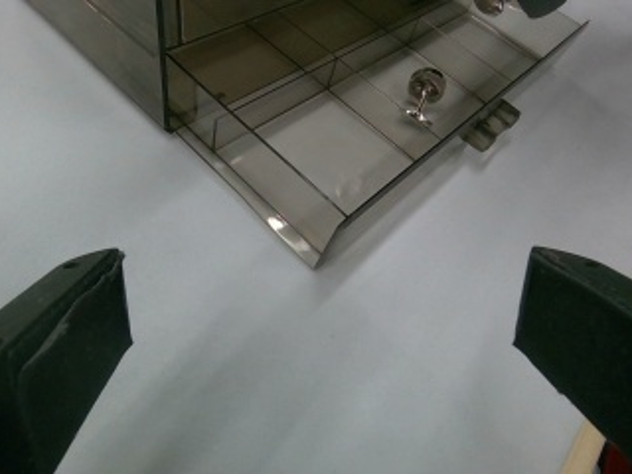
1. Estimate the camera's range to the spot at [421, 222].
roughly 185 mm
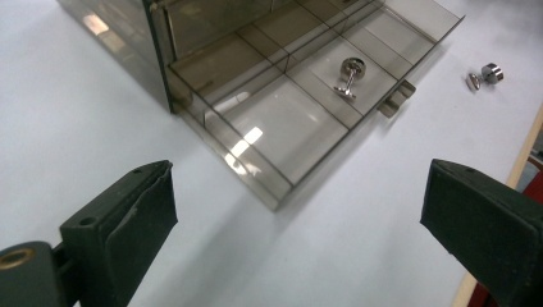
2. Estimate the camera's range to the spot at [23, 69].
roughly 168 mm
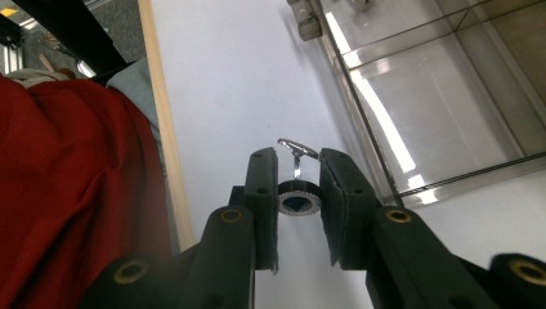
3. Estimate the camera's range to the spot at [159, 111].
roughly 173 mm
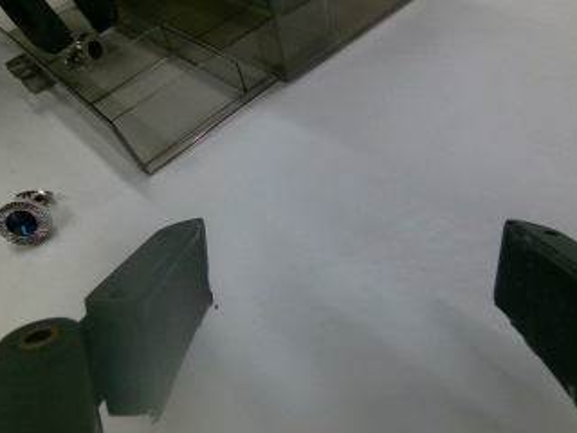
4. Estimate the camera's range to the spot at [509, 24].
roughly 210 mm
